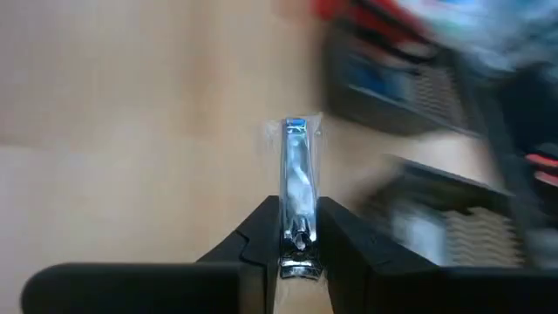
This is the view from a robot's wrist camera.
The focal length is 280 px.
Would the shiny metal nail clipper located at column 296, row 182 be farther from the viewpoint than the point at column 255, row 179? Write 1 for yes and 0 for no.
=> 0
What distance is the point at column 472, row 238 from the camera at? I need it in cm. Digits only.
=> 27.2
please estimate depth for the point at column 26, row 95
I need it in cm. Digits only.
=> 14.5
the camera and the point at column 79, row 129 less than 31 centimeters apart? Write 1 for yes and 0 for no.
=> 1
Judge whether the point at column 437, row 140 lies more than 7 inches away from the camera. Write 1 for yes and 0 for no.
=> 1
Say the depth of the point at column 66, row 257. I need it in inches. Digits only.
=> 5.1
